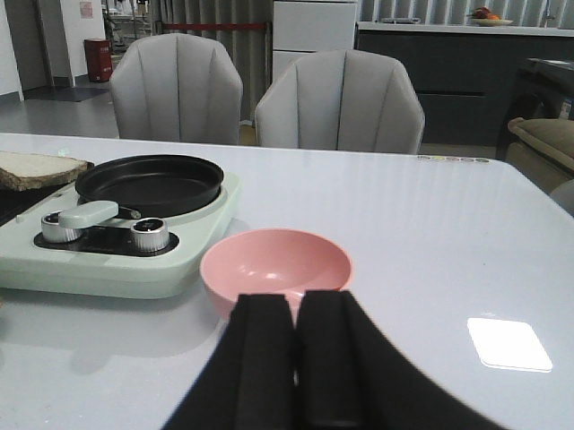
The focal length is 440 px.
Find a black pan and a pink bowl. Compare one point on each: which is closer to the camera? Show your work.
Black pan: at (156, 185), depth ≈ 55.2 cm
Pink bowl: at (285, 262), depth ≈ 43.9 cm
Comparison: 43.9 < 55.2
Answer: pink bowl
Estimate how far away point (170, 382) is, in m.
0.338
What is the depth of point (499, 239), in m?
0.571
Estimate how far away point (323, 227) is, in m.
0.588
